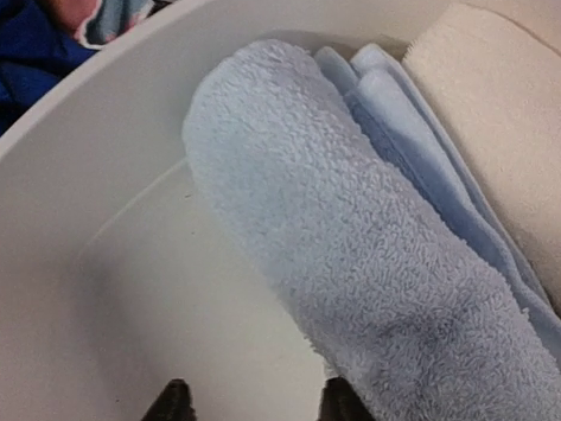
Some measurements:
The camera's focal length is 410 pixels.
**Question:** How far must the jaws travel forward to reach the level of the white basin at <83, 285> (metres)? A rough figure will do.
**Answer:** 0.07 metres.

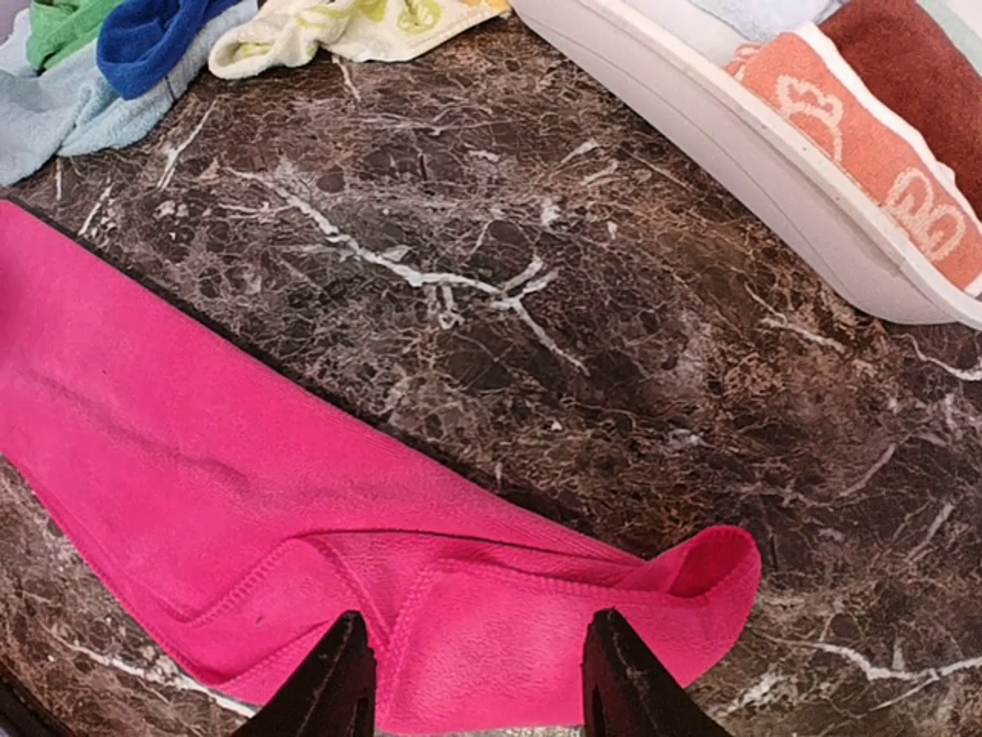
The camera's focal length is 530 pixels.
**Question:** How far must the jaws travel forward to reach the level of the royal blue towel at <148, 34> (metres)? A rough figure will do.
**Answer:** 0.27 metres.

